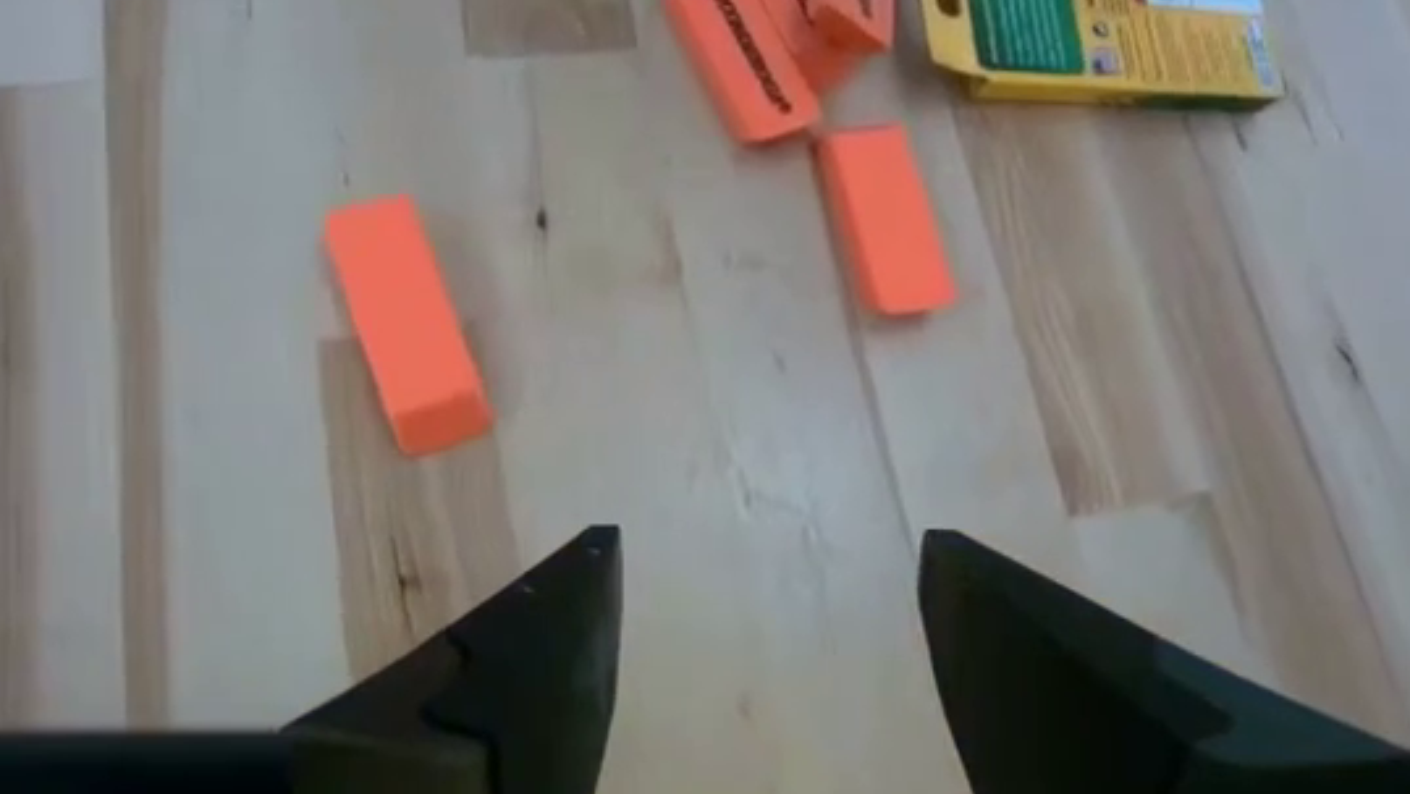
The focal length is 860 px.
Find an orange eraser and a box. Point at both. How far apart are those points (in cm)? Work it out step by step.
Orange eraser: at (404, 313), depth ≈ 19.2 cm
Box: at (1073, 22), depth ≈ 24.7 cm
Gap in the image plane ≈ 19.8 cm
Depth gap = 24.7 − 19.2 = 5.5 cm
Distance = √(gap in the image plane² + depth gap²) = √(19.8² + 5.5²) = 20.5 cm
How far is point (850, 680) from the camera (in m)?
0.198
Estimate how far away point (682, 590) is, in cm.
19.7
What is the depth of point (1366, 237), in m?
0.258
